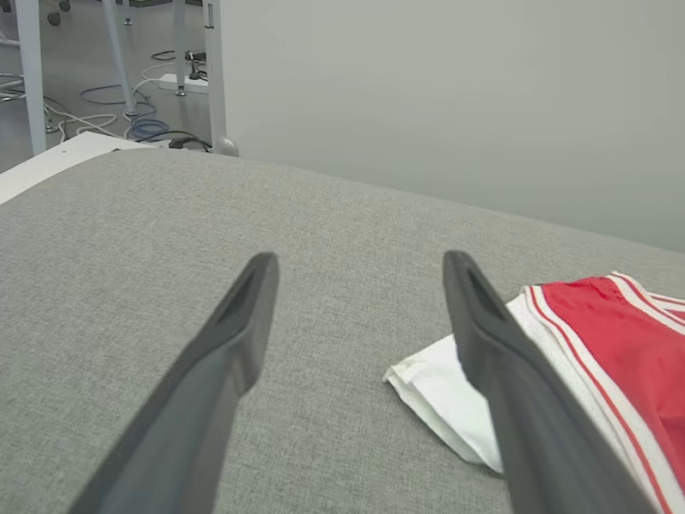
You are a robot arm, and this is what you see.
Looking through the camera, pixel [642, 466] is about 19.9 cm away.
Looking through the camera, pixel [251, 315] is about 8.4 cm away.
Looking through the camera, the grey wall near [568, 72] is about 51.2 cm away.
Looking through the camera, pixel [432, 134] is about 61.2 cm away.
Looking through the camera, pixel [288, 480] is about 19.3 cm away.
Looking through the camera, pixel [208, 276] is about 28.6 cm away.
